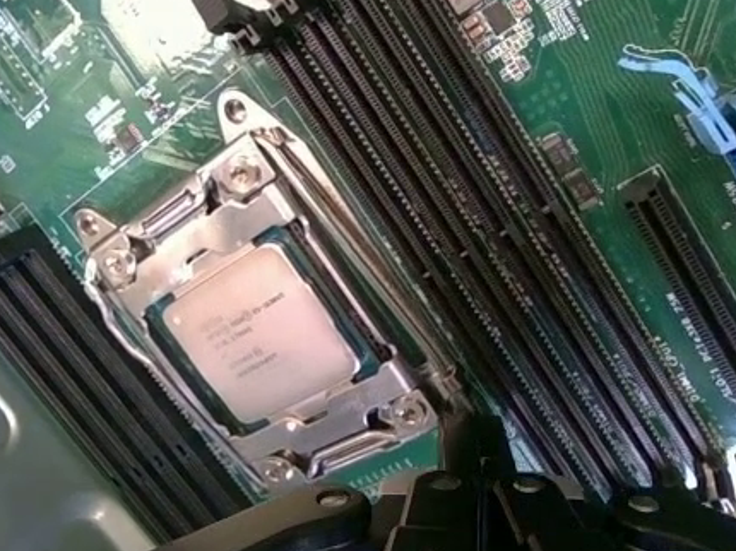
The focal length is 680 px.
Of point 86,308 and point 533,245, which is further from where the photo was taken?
point 86,308

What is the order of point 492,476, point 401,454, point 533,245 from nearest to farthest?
point 492,476, point 533,245, point 401,454

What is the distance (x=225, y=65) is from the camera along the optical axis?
15.3 cm

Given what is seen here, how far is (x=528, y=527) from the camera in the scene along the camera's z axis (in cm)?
9.5

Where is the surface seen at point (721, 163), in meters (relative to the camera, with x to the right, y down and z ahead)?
(0.070, -0.022, 0.127)

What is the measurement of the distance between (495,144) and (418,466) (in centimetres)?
9.0

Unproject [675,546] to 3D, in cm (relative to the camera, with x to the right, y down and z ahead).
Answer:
(4.3, 3.8, 9.3)

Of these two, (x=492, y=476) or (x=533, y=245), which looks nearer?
(x=492, y=476)

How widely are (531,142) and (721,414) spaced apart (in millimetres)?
76

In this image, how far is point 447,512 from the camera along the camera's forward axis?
0.101m

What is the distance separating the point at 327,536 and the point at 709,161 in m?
0.099

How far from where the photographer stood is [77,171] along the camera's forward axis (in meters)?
0.179

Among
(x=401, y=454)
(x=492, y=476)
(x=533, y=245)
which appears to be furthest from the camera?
(x=401, y=454)

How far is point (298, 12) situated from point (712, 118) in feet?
0.268

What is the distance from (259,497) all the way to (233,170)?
0.339ft

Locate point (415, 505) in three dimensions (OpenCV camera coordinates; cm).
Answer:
(0.7, 3.5, 10.3)

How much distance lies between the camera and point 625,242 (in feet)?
0.456

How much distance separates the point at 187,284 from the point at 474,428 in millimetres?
80

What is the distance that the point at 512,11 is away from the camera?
0.128 meters

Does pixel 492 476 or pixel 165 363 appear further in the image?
pixel 165 363

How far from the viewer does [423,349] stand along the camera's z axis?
16.4 cm

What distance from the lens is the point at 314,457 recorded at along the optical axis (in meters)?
0.184

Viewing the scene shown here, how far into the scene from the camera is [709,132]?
0.111m
